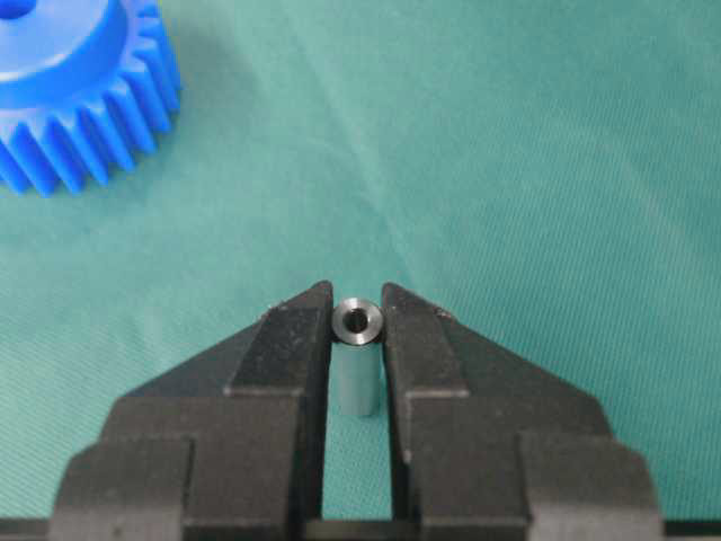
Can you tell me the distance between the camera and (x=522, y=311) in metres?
0.215

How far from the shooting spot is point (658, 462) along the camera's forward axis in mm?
193

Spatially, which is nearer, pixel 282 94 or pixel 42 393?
pixel 42 393

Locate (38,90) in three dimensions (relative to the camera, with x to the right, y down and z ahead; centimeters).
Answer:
(-9.2, -5.5, 21.3)

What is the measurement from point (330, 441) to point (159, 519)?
0.123 meters

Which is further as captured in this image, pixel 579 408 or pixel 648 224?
pixel 648 224

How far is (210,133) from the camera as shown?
250 millimetres

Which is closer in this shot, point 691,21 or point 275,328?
point 275,328

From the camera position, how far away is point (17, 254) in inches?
9.05

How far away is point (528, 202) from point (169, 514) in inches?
7.08

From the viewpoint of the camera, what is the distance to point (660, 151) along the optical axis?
242 mm

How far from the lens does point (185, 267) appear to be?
0.226 metres

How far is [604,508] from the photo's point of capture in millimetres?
78

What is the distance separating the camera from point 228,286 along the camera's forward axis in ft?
0.730

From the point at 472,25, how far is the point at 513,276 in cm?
10.6

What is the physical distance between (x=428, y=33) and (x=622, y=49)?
2.75 inches

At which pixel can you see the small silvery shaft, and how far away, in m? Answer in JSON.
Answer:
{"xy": [358, 322], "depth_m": 0.153}

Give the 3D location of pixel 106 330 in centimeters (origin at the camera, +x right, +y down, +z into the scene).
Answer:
(-7.4, 1.5, 21.7)
